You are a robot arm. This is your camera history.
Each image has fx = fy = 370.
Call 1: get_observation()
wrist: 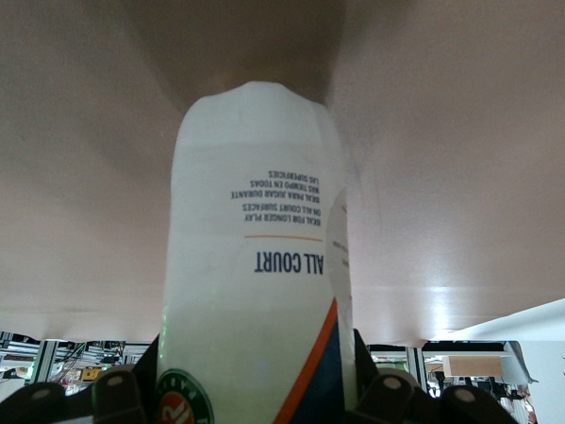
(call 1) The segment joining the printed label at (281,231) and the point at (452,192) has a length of seventeen centimetres.
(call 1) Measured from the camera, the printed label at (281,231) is twelve centimetres away.
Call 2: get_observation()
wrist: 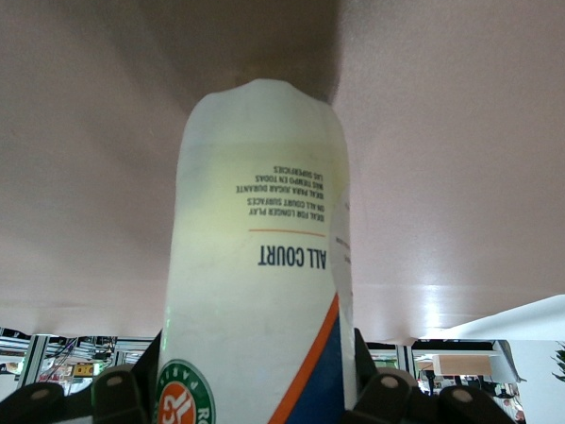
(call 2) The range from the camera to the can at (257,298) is eleven centimetres.
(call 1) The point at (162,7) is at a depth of twelve centimetres.
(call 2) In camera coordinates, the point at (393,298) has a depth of fifty-six centimetres.
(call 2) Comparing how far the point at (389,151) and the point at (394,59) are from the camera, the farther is the point at (389,151).
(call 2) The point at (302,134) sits thirteen centimetres from the camera.
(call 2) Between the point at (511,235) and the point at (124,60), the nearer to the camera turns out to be the point at (124,60).
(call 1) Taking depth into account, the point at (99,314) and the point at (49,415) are sixty-seven centimetres apart.
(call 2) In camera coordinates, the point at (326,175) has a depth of thirteen centimetres.
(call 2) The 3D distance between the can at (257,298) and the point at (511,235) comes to twenty-nine centimetres.
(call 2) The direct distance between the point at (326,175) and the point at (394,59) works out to six centimetres.
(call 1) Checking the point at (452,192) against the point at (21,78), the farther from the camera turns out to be the point at (452,192).
